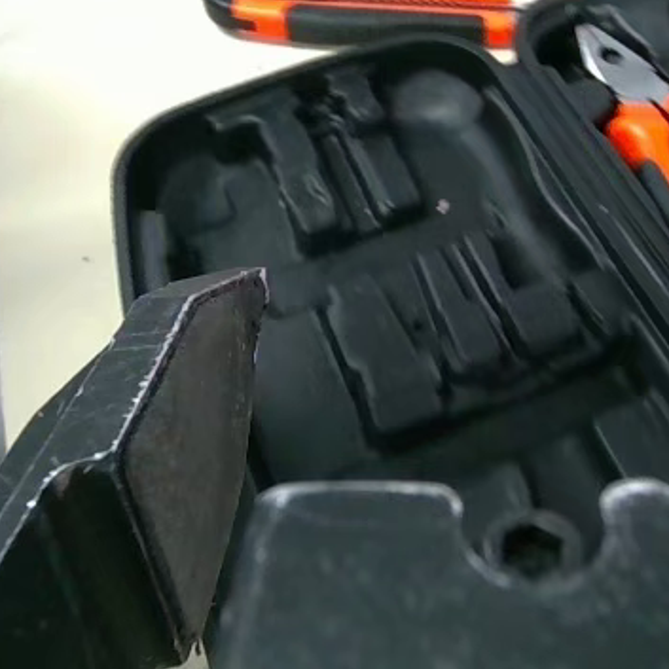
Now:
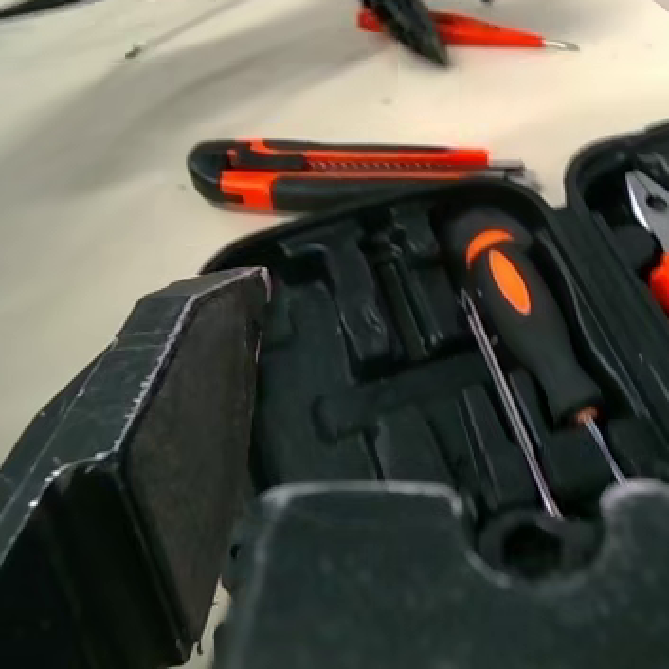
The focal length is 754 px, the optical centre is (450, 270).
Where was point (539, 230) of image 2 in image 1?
[488, 88]
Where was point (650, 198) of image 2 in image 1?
[604, 50]
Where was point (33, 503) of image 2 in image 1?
on the gripper
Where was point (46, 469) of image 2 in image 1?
on the gripper
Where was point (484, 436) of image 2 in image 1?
[443, 300]
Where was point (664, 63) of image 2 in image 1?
out of view
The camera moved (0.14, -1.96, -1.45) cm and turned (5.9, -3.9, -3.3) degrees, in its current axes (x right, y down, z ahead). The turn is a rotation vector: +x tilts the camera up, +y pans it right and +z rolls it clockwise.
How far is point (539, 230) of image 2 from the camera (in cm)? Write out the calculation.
In image 1: (488, 88)
Lens distortion: small
With the camera's turn undone = (488, 88) rotated by (-5.9, 3.9, 3.3) degrees = (547, 171)
Disparity in y = 171 - 230 = -59 px
Pixels from centre = 171 - 270 = -99 px
Depth = (focal length * move down - pixels from centre * move ahead) / disparity = (754 * (-1.96) - (-99) * (-1.45)) / (-59) = (-1477.84 - 143.55) / (-59) = -1621.39 / (-59) = 27.5 cm
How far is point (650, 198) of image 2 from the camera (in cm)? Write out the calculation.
In image 1: (604, 50)
Lens distortion: small
With the camera's turn undone = (604, 50) rotated by (-5.9, 3.9, 3.3) degrees = (664, 140)
Disparity in y = 140 - 198 = -58 px
Pixels from centre = 140 - 270 = -130 px
Depth = (focal length * move down - pixels from centre * move ahead) / disparity = (754 * (-1.96) - (-130) * (-1.45)) / (-58) = (-1477.84 - 188.5) / (-58) = -1666.34 / (-58) = 28.7 cm
